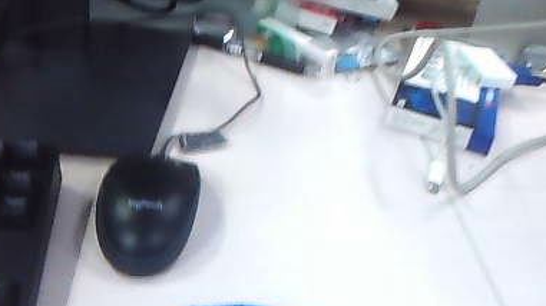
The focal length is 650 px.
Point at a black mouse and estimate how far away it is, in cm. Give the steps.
Pixel: (148, 193)
Opposite edges: (96, 204), (191, 226)
Apparent size = sqrt((191 - 96)^2 + (226 - 204)^2) = 98 px
Physical size: about 5.8 cm
Depth = focal length * physical size / apparent size = 650 * 5.8 / 98 = 38.5 cm
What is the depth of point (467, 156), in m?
0.574
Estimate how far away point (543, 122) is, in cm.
65.5
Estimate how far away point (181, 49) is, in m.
0.623
